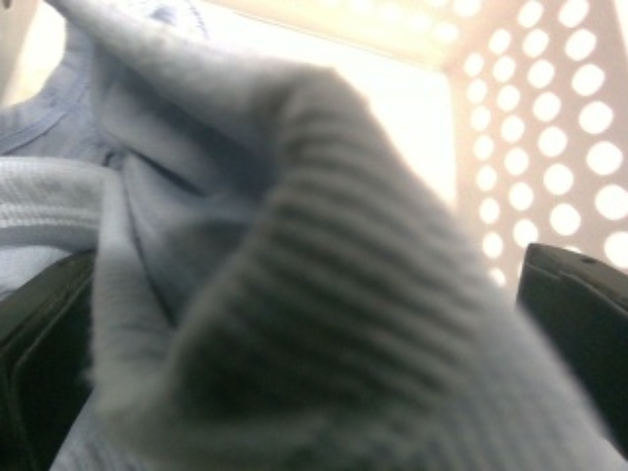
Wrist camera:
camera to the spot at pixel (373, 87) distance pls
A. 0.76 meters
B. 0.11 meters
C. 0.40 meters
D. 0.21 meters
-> D
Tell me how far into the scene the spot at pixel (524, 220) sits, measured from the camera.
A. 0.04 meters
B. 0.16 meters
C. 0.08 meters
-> B
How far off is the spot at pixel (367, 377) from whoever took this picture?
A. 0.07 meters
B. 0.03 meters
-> A
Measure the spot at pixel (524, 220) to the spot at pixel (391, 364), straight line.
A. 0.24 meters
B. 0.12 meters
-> B
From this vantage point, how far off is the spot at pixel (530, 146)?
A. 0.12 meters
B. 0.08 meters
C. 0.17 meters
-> C
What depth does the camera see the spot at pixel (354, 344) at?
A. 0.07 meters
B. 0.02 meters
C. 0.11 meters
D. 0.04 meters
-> A
